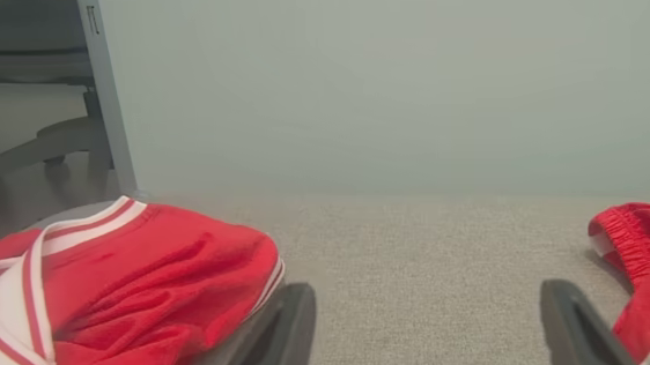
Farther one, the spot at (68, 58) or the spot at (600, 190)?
The spot at (68, 58) is the farther one.
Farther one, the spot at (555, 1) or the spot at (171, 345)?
The spot at (555, 1) is the farther one.
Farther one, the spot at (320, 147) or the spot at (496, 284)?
The spot at (320, 147) is the farther one.
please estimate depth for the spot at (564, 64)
Looks like 751 millimetres.
